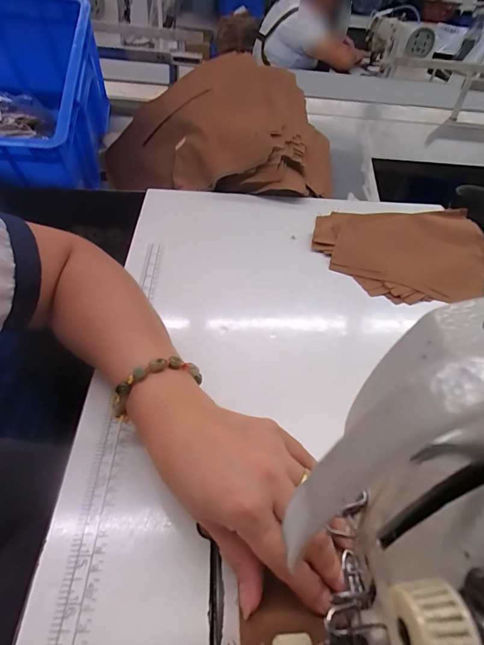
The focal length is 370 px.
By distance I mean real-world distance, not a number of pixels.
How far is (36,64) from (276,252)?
2.062ft

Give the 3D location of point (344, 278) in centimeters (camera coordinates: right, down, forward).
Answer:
(14.0, -6.0, 50.5)

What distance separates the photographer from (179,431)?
0.798 feet

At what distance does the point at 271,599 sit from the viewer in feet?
0.757

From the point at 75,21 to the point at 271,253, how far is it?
541 millimetres

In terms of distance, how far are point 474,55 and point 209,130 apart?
77.60 inches

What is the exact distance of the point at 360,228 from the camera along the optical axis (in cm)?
55.9

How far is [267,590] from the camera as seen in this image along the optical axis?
0.234 metres

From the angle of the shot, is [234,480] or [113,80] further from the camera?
[113,80]

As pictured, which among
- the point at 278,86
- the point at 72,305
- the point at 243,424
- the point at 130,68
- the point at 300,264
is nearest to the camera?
the point at 243,424

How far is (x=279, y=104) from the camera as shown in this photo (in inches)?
26.65

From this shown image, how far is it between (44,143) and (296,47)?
155.0 centimetres

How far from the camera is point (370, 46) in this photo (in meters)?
1.791

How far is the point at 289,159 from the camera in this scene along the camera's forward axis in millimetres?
635

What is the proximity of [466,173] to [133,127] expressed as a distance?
30.13 inches

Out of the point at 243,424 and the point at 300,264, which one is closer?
the point at 243,424

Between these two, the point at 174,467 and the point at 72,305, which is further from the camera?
the point at 72,305

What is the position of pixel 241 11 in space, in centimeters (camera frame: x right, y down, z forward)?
(-0.5, -177.5, 211.1)

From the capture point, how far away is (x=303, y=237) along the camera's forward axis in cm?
54.8

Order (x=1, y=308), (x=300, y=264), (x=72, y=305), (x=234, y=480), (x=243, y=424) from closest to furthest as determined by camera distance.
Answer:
(x=234, y=480), (x=243, y=424), (x=1, y=308), (x=72, y=305), (x=300, y=264)

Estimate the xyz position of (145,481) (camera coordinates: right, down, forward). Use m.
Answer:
(-0.074, 0.121, 0.282)

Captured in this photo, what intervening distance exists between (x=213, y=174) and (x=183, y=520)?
0.539 metres

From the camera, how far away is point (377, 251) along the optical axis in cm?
52.0
